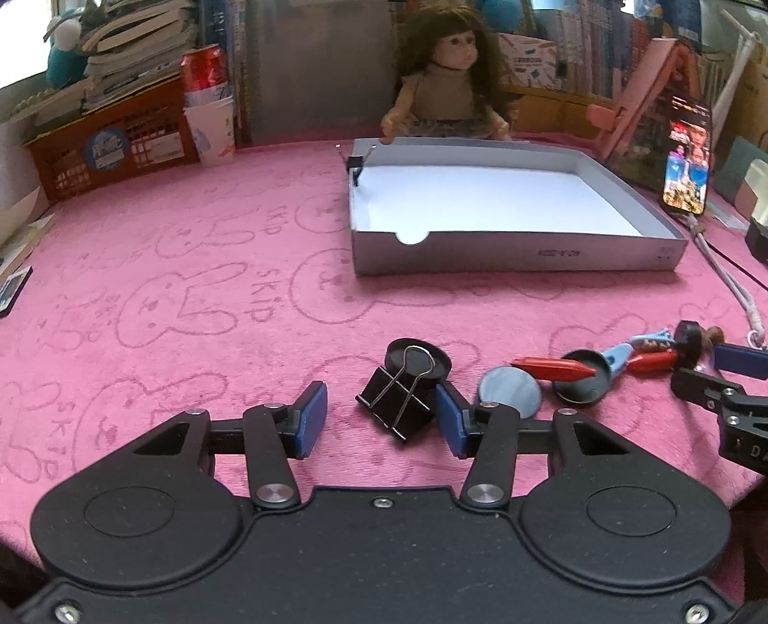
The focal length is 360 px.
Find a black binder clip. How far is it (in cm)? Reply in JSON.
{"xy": [398, 395], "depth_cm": 15.7}
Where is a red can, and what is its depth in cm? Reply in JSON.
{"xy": [204, 68], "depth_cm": 35.8}
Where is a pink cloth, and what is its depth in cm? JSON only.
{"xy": [185, 287], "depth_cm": 24.2}
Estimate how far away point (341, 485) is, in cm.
14.0
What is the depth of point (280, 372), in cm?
18.5
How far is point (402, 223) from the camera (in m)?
0.295
